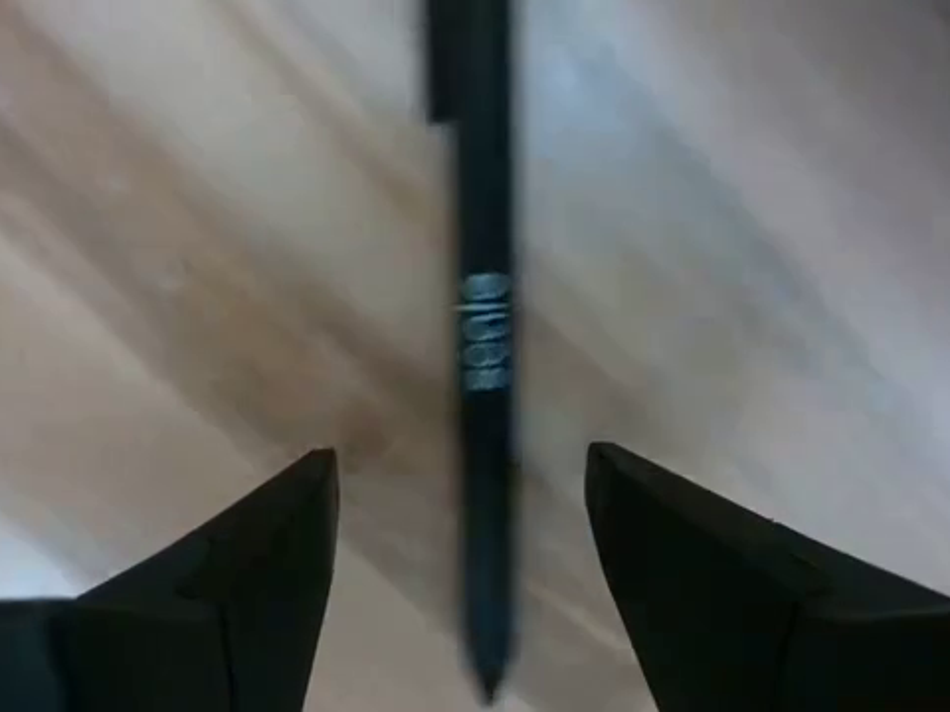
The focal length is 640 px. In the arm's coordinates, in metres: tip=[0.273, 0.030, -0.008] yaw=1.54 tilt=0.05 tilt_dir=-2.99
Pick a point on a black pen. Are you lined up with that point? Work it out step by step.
Black pen: pixel (483, 337)
Going straight down, the gripper lands at: (459, 469)
Offset right in the image ≈ 0.004 m
Offset up in the image ≈ 0.024 m
Image right, in the arm's axes = (cos(yaw), sin(yaw)) = (cos(1.54), sin(1.54)) = (0.031, 1.000)
Image up, in the arm's axes = (-sin(yaw), cos(yaw)) = (-1.000, 0.031)
Move = offset right × image right + offset up × image up = 0.004 × (0.031, 1.000) + 0.024 × (-1.000, 0.031) = (-0.024, 0.005) m
Goal = tip + move = (0.273, 0.030) + (-0.024, 0.005) = (0.249, 0.035) m
Distance to move = √((-0.024)² + 0.005²) = 0.025 m
Lined up (within 0.02 m)? 0.025 ≥ 0.02, so no
